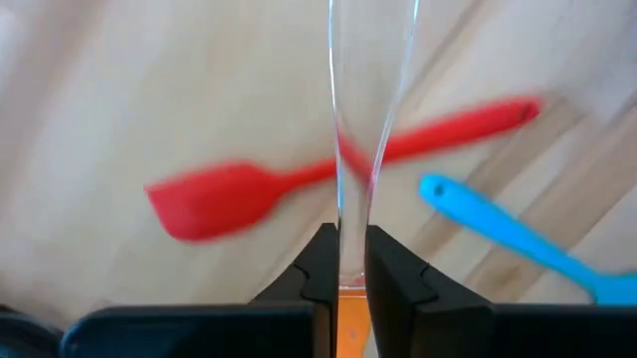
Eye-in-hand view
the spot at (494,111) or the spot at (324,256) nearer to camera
Measured from the camera, the closer of the spot at (494,111) and the spot at (324,256) is the spot at (324,256).
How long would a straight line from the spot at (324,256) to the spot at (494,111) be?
Measured in 3D, the distance from the spot at (324,256) to the spot at (494,111) is 5.5 in.
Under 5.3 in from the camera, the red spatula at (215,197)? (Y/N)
N
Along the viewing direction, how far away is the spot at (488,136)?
Along the camera's viewing axis, the spot at (488,136) is 6.8 in out.
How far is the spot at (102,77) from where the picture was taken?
The spot at (102,77) has a depth from the camera of 6.0 in.
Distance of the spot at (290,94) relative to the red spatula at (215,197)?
Measured point to point, the red spatula at (215,197) and the spot at (290,94) are 2.6 in apart.
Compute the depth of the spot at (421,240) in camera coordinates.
In camera coordinates, the spot at (421,240) has a depth of 7.4 in.
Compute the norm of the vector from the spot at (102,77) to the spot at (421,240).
Between the spot at (102,77) and the spot at (421,240), the distance is 7.4 in.
